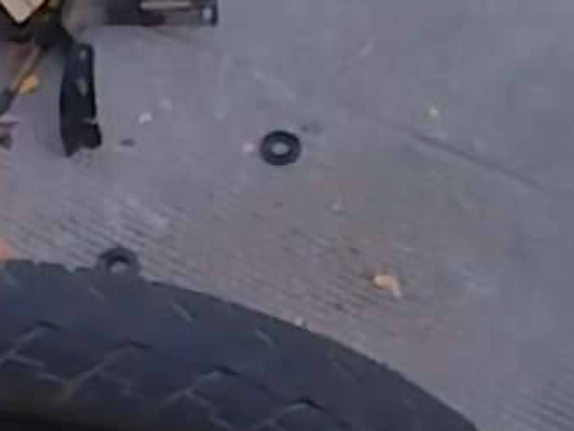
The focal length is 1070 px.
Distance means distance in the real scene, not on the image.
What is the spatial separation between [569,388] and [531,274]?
0.268 feet

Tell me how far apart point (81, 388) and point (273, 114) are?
20.73 inches

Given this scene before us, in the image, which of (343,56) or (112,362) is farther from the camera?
(343,56)

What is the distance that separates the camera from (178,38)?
2.888 ft

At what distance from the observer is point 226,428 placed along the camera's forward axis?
32.4 cm

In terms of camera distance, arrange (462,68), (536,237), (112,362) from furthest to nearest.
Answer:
(462,68) > (536,237) > (112,362)

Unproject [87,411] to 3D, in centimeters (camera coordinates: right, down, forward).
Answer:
(-6.2, 6.1, 33.0)

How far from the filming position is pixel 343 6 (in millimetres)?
901

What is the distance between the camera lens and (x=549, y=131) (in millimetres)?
827

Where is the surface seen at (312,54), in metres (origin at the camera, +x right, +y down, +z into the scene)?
(0.020, -0.129, 0.864)

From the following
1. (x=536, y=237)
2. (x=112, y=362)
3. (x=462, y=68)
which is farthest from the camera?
(x=462, y=68)

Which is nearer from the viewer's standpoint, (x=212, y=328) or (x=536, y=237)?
(x=212, y=328)

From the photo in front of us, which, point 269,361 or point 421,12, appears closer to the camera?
point 269,361

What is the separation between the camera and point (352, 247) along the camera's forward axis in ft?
2.531

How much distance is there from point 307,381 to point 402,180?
0.478 meters

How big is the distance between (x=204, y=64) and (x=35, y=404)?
564mm

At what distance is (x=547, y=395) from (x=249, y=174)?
0.861 feet

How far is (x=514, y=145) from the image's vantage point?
823mm

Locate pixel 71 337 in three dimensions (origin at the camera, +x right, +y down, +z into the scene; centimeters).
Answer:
(-6.6, 3.7, 32.2)

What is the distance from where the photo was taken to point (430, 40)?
2.831 ft

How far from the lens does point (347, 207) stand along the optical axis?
0.787 meters

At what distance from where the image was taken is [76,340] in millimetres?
322

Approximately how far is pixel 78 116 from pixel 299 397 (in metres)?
0.482
